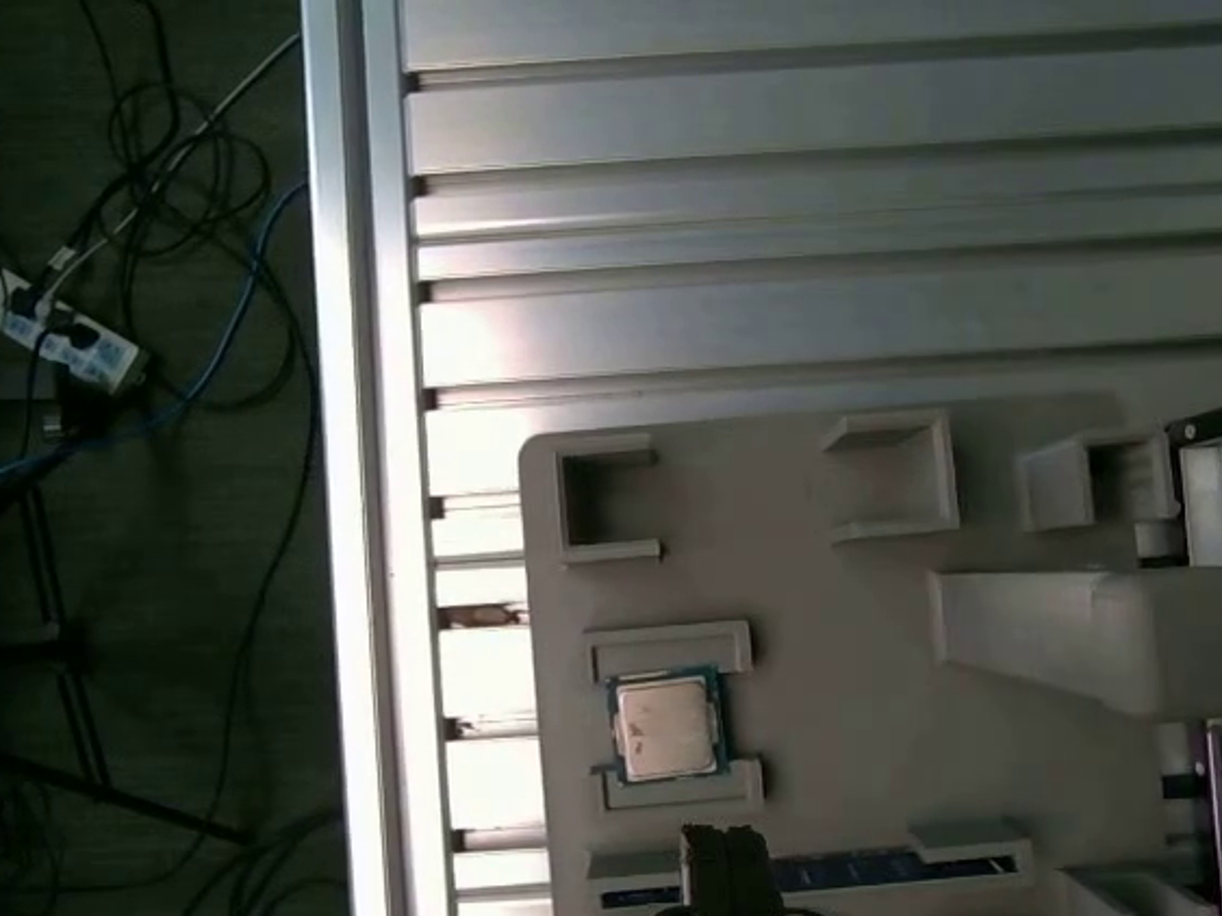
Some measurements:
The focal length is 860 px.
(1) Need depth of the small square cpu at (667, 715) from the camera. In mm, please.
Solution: 289 millimeters
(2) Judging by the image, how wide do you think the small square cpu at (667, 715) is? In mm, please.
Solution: 37 millimeters
